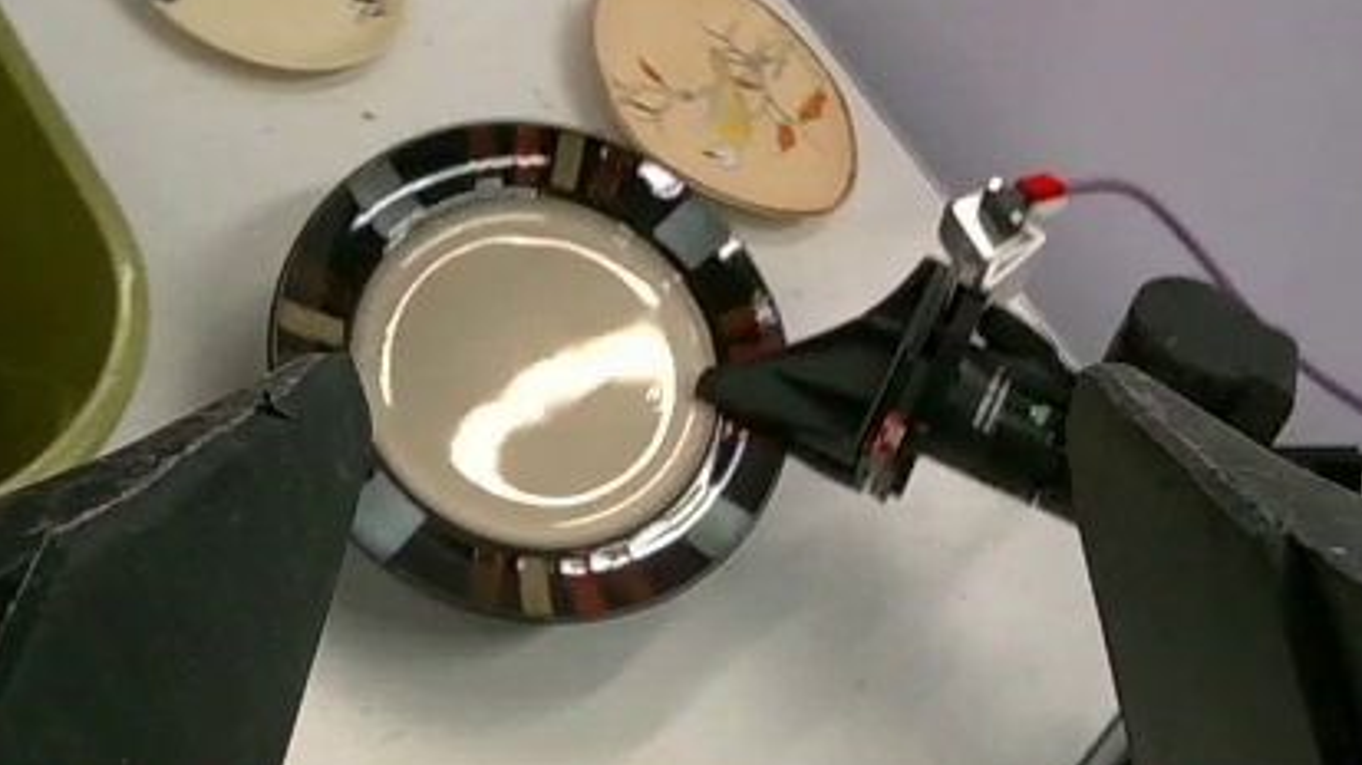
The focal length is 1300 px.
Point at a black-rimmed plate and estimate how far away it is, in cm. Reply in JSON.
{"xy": [529, 288], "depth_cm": 56.3}
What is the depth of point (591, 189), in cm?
59.1
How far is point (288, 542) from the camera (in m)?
0.128
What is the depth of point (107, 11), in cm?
60.6
